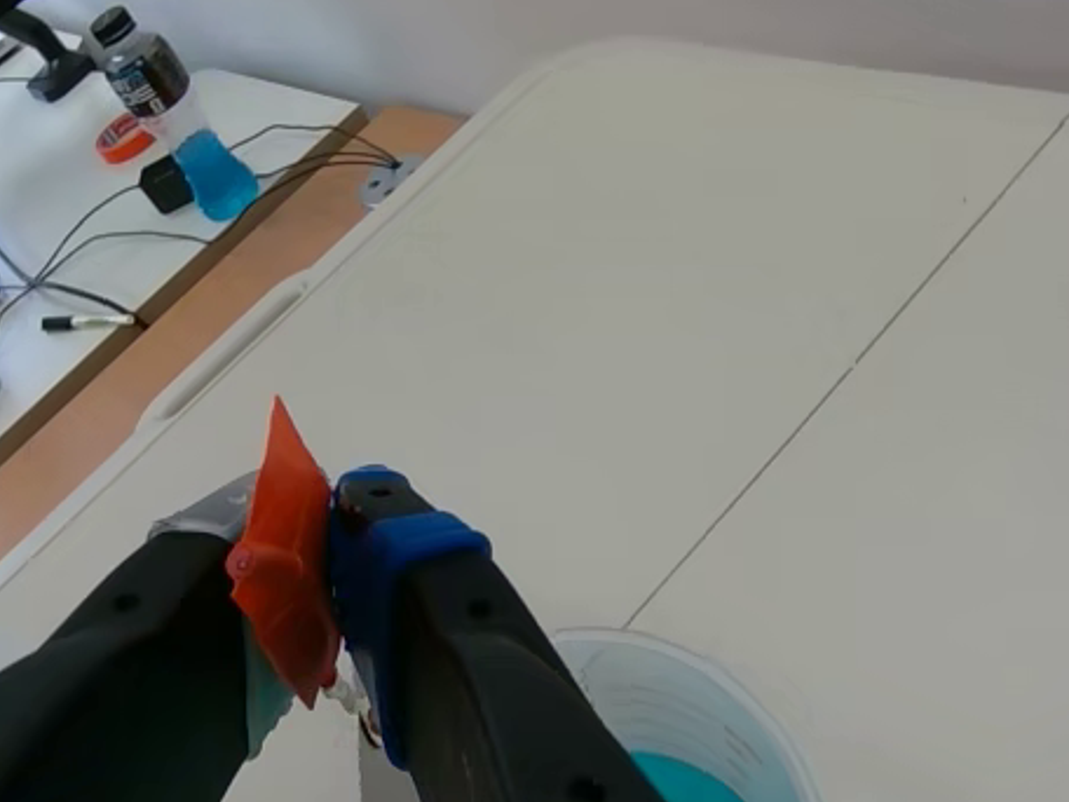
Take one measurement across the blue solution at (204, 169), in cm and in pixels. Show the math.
True size ≈ 8.8 cm
Edge pixels: (180, 145), (243, 208)
Size in pixels = √((243 - 180)² + (208 - 145)²) = 89 px
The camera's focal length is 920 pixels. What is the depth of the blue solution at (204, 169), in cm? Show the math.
Distance = focal length × true size / size in pixels = 920 × 8.8 / 89 = 91.0 cm
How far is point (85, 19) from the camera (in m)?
1.483
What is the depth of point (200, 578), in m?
0.098
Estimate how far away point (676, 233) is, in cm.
40.5
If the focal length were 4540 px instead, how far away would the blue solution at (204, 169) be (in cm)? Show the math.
Distance = focal length × true size / size in pixels = 4540 × 8.8 / 89 = 448.9 cm
